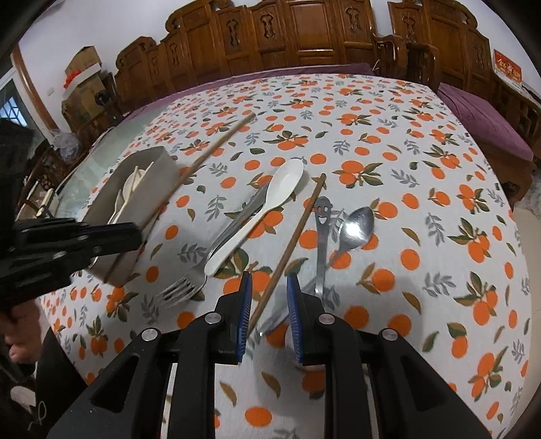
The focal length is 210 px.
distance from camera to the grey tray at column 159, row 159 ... 24.8 cm
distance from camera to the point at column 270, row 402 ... 11.9 cm
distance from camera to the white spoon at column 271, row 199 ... 22.2 cm
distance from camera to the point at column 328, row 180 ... 22.7 cm
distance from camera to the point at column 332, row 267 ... 17.2 cm
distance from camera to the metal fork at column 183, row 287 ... 19.2 cm
